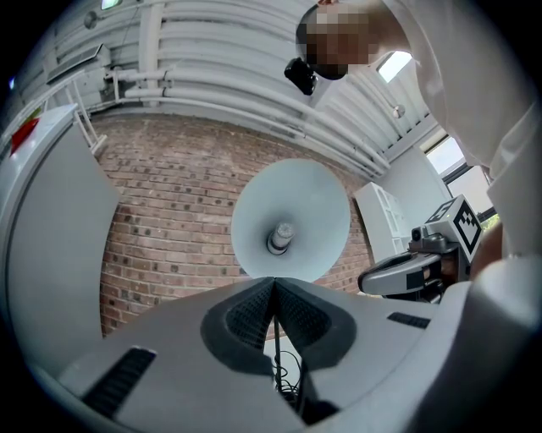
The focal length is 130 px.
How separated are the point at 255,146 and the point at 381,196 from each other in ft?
5.038

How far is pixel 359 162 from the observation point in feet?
6.147

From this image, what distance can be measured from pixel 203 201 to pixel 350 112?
7.167 feet

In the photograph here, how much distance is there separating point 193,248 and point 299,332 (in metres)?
0.707

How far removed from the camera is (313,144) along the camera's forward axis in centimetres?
154.6

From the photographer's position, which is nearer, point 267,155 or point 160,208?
point 160,208

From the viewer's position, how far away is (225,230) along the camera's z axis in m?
0.721

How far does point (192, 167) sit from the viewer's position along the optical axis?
78.5cm

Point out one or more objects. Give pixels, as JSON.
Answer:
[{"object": "thin cable", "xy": [277, 348]}, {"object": "shade", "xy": [292, 194]}, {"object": "bulb", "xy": [279, 237]}]

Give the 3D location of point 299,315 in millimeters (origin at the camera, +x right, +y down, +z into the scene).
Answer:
(17, 66, 70)

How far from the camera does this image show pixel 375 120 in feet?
4.751

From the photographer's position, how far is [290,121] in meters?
1.199

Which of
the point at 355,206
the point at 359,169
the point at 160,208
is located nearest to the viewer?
the point at 160,208

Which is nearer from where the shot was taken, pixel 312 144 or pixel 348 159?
pixel 312 144

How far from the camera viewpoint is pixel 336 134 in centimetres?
147.3

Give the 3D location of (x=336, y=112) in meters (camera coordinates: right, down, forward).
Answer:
(0.885, -1.449, 1.396)

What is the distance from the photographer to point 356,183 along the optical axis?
5.914 feet

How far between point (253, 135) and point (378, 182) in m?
2.610
